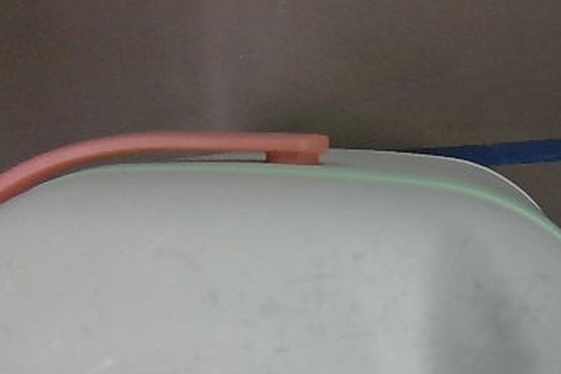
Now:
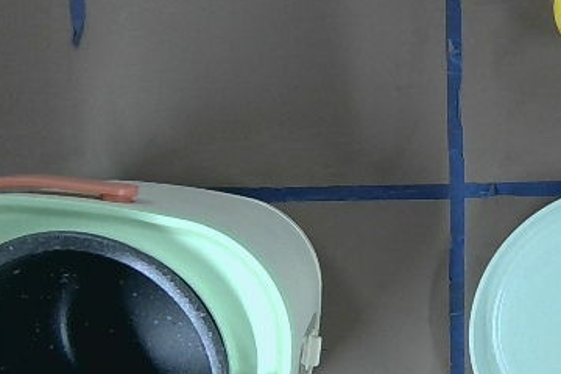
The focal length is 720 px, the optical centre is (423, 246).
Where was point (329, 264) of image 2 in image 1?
out of view
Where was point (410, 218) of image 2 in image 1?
out of view
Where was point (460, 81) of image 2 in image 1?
out of view
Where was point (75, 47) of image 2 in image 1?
out of view
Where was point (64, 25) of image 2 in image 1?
out of view
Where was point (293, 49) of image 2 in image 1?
out of view
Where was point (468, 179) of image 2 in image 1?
out of view
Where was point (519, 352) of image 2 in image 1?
out of view
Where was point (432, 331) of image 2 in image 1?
out of view
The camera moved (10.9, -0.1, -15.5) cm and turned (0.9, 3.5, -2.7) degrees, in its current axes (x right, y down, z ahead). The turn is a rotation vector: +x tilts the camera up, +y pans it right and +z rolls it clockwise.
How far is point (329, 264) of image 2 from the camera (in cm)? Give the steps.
In image 1: out of view, so can't triangulate
Estimated depth ≈ 49.2 cm
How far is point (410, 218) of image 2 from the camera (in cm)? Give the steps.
In image 1: out of view, so can't triangulate
Estimated depth ≈ 48.6 cm
